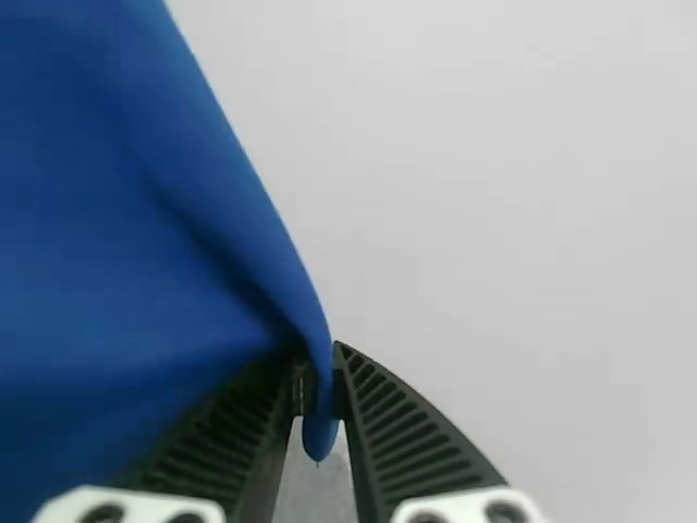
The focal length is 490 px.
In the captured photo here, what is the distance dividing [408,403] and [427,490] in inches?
0.92

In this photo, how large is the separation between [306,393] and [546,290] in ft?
0.611

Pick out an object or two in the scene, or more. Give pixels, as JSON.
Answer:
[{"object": "blue shirt", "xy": [120, 241]}]

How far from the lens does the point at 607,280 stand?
266 mm

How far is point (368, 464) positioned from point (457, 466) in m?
0.015

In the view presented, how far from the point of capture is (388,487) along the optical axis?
8.1 centimetres

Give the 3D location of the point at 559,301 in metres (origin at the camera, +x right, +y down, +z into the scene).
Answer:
(0.109, 0.021, 0.268)

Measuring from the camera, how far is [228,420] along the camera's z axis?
9.6cm

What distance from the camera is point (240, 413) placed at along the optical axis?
99 millimetres

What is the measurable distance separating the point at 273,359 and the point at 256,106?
0.194m

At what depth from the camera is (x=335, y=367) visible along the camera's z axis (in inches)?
4.75

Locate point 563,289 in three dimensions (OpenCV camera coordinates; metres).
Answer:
(0.111, 0.015, 0.268)

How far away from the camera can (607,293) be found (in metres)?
0.266

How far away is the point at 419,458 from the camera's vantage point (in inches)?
3.43

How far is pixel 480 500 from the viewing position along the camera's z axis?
7.4 centimetres
